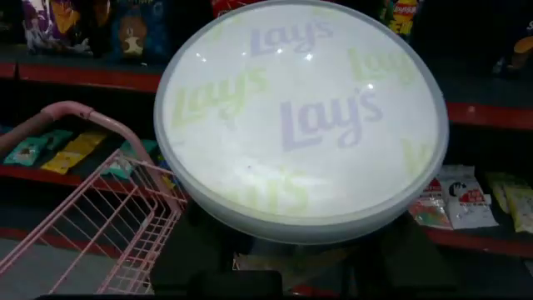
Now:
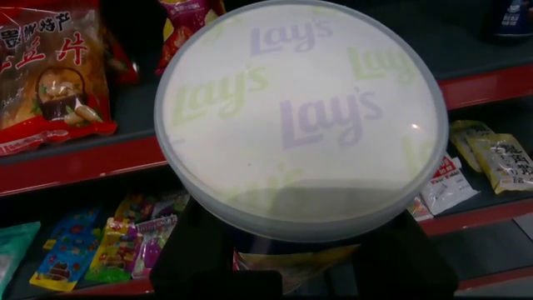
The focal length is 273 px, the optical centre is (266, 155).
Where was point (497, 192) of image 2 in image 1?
[517, 230]
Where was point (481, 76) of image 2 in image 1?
[511, 107]
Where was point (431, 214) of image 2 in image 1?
[452, 227]
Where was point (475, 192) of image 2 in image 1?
[497, 224]
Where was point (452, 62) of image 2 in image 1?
[494, 96]
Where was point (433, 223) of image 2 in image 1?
[452, 235]
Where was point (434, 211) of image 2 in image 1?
[455, 226]
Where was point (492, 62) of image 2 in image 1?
[522, 101]
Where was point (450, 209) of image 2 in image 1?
[470, 229]
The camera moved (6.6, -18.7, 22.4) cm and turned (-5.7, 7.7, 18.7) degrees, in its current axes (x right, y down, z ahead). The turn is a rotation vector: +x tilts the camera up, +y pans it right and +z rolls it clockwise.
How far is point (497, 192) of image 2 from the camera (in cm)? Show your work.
Same point in image 1: (517, 230)
Lens distortion: small
Without the rotation = (517, 230) rotated by (5.7, -7.7, -18.7) degrees = (460, 127)
Shift in y = 127 − 192 = -65 px
Pixels from centre = 127 − 155 = -28 px
Depth = (focal length × move down − pixels from centre × move ahead) / shift = (273 × (-18.7) − (-28) × 22.4) / (-65) = (-5105.1 − (-627.2)) / (-65) = -4477.9 / (-65) = 68.9 cm
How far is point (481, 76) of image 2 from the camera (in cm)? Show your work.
Same point in image 1: (511, 107)
Lens distortion: small
Without the rotation = (511, 107) rotated by (5.7, -7.7, -18.7) degrees = (429, 19)
Shift in y = 19 − 76 = -57 px
Pixels from centre = 19 − 155 = -136 px
Depth = (focal length × move down − pixels from centre × move ahead) / shift = (273 × (-18.7) − (-136) × 22.4) / (-57) = (-5105.1 − (-3046.4)) / (-57) = -2058.7 / (-57) = 36.1 cm
